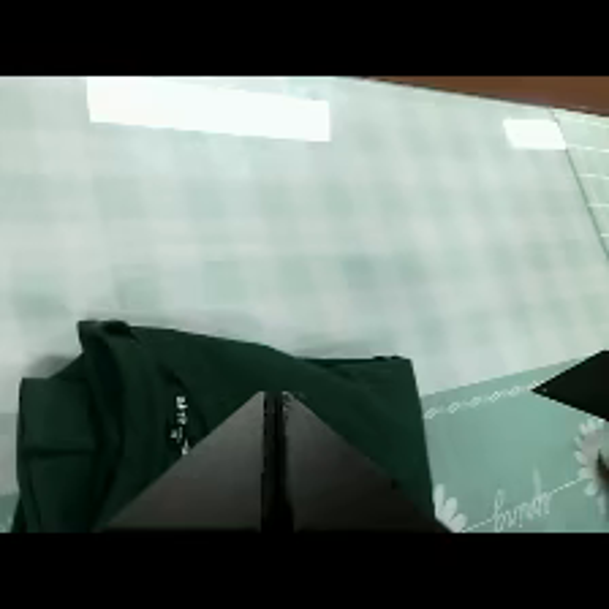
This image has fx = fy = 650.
The photo places the spot at pixel (403, 430) at a depth of 57.8 cm.
The camera is separated from the spot at pixel (134, 477) by 43.2 cm.
For the spot at pixel (449, 324) versus the spot at pixel (107, 444), the deeper object is the spot at pixel (449, 324).
In camera coordinates, the spot at pixel (599, 507) has a depth of 73.3 cm.
From the look of it, the spot at pixel (251, 259) is 58.9 cm from the camera.
The camera sees the spot at pixel (507, 180) at a depth of 84.7 cm.
The actual distance between the spot at pixel (599, 507) and the spot at pixel (107, 444) is close to 57.3 cm.
